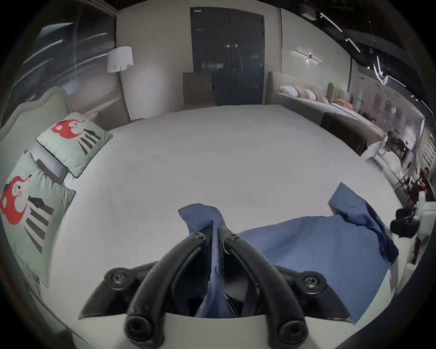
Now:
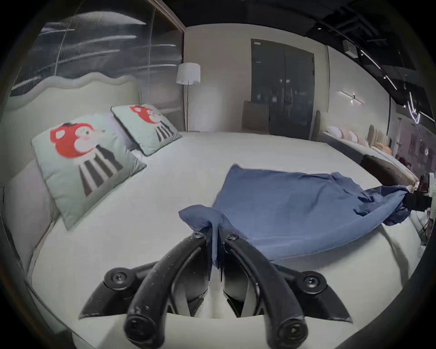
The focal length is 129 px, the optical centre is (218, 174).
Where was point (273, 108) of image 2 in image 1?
[219, 75]
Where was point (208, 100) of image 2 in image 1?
[147, 81]
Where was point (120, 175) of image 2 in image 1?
[54, 218]
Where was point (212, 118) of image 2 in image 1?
[154, 98]
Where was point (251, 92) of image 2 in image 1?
[193, 62]
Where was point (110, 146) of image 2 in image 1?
[37, 192]
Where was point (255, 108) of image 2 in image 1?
[197, 79]
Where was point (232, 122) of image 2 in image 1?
[175, 98]
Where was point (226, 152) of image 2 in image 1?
[149, 147]
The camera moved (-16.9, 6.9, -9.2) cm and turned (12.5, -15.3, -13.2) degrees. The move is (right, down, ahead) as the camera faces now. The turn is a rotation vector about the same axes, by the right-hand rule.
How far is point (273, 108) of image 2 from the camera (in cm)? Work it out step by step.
In image 1: (219, 75)
Lens distortion: too large to triangulate
Depth ≈ 227.6 cm
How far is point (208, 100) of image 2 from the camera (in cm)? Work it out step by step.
In image 1: (147, 81)
Lens distortion: too large to triangulate
Depth ≈ 228.8 cm
